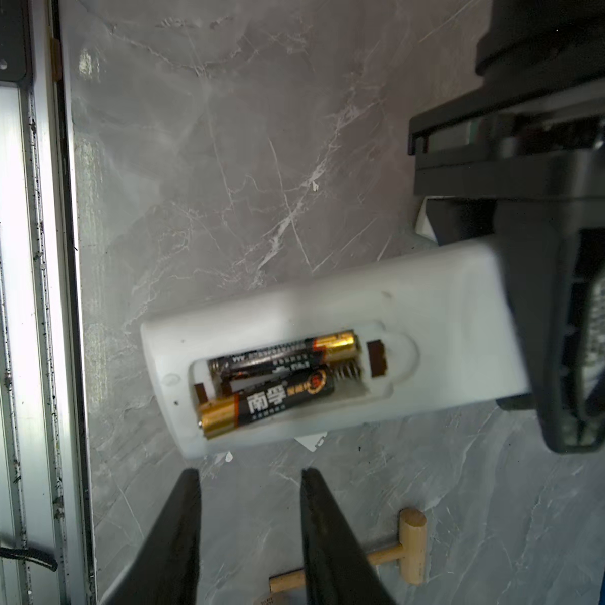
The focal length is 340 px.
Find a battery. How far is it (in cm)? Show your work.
Location: (253, 404)
Edges: (198, 424), (334, 374)
Size in the image = sqrt((334 - 198)^2 + (424 - 374)^2) = 145 px
Real size ≈ 4.5 cm
Distance = focal length * real size / size in the image = 340 * 4.5 / 145 = 10.6 cm
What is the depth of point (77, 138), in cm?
25.4
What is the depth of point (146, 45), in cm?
25.6
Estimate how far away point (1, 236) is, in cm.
25.2
